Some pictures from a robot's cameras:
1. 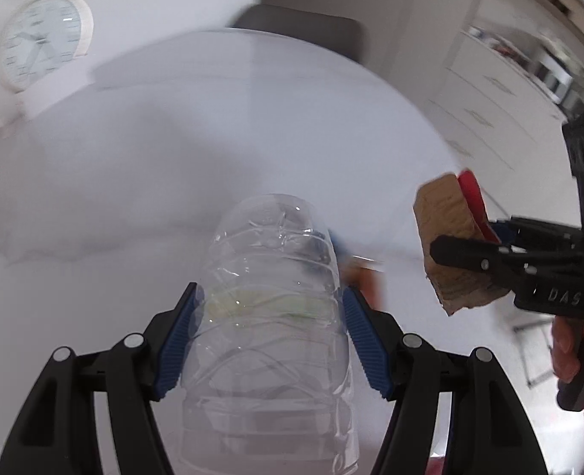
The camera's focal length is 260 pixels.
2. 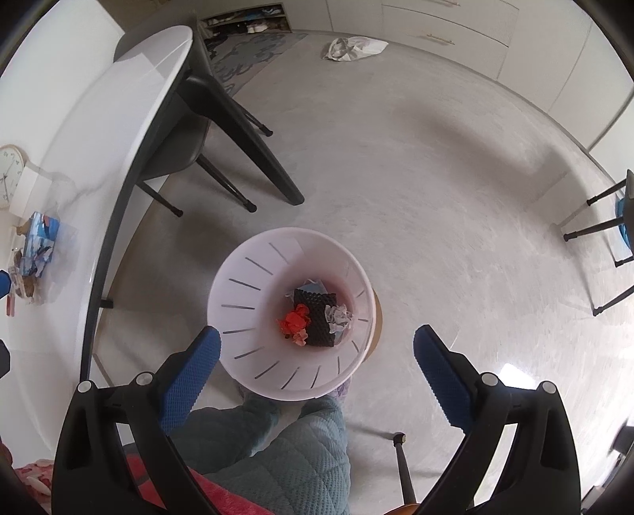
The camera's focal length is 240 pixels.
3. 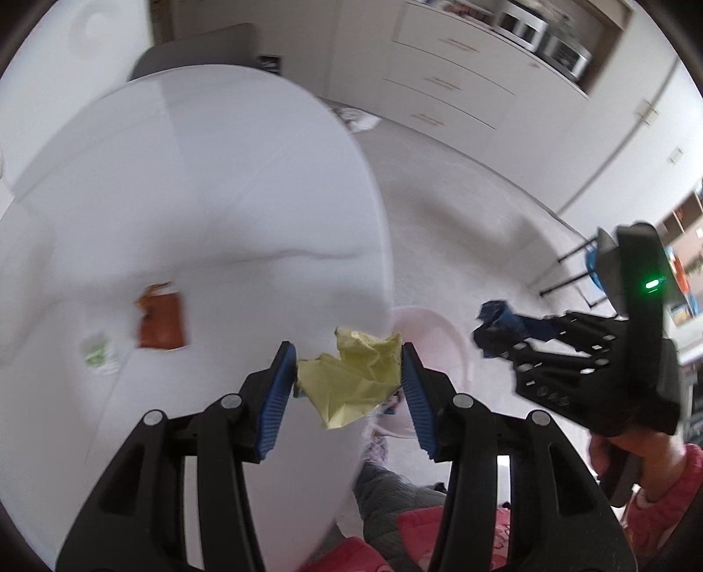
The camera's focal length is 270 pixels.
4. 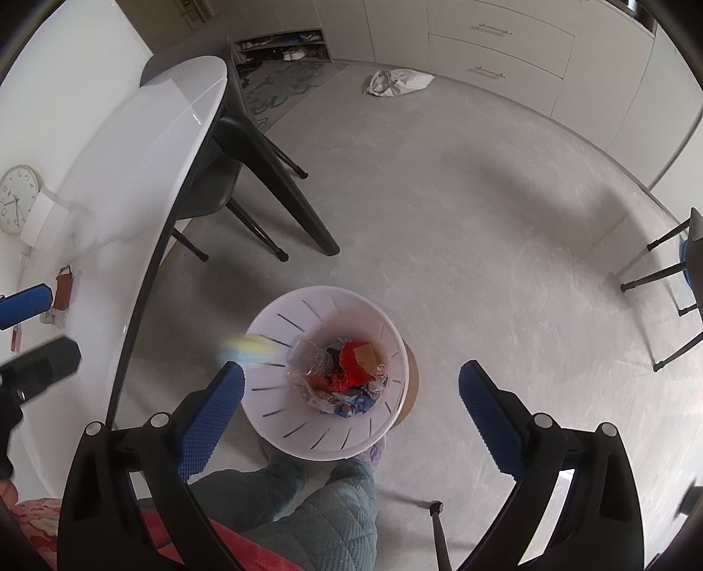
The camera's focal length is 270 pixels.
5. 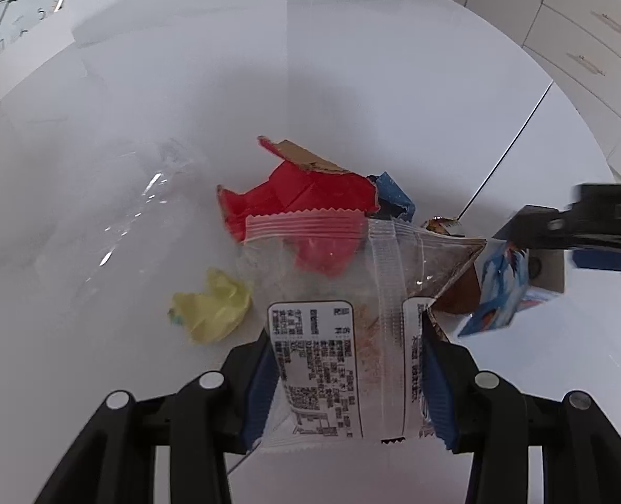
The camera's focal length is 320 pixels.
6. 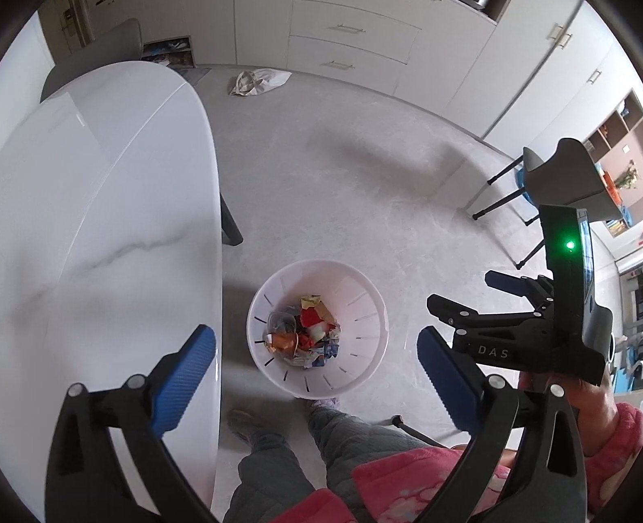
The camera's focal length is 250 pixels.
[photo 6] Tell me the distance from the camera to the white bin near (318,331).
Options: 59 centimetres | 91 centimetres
59 centimetres

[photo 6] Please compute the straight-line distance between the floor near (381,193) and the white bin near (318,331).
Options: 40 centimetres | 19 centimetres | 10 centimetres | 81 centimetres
81 centimetres

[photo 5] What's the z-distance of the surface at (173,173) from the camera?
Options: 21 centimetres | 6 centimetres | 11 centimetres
21 centimetres

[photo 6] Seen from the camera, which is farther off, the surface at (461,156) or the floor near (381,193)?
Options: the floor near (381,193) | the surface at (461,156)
the surface at (461,156)

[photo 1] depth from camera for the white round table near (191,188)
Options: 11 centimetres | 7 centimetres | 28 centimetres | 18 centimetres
28 centimetres

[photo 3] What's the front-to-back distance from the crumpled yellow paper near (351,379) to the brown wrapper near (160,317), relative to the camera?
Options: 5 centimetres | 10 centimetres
10 centimetres

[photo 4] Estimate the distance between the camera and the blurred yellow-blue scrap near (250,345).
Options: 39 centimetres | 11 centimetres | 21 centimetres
39 centimetres

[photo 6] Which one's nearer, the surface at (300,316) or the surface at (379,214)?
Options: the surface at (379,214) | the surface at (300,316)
the surface at (300,316)

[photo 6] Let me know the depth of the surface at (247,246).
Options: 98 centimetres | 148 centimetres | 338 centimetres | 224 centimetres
98 centimetres

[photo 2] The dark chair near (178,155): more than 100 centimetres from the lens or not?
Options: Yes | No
No

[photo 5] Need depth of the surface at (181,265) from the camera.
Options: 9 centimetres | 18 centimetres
18 centimetres

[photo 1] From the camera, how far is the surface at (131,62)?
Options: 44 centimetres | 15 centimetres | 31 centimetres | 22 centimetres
44 centimetres

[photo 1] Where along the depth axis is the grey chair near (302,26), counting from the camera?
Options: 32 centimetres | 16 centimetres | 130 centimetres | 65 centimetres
65 centimetres

